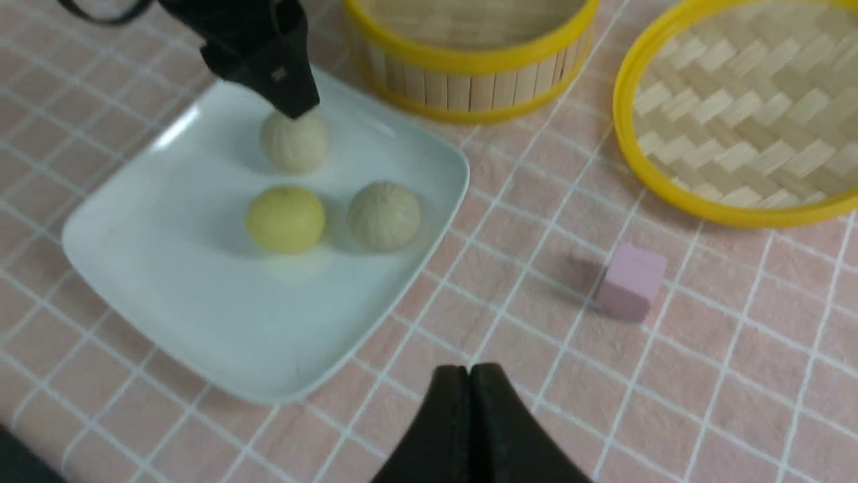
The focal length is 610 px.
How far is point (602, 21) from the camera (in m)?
0.591
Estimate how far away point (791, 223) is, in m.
0.430
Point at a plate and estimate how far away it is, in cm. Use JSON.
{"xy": [260, 317], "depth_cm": 43.2}
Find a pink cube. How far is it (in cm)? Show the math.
Position in the image: (630, 287)
Edges: (617, 318), (644, 249)
Span in the image = √((644 - 617)² + (318 - 249)²) = 74 px
Physical span ≈ 5.2 cm
Distance = focal length · physical span / span in the image = 610 · 5.2 / 74 = 42.9 cm
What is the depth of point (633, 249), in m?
0.419
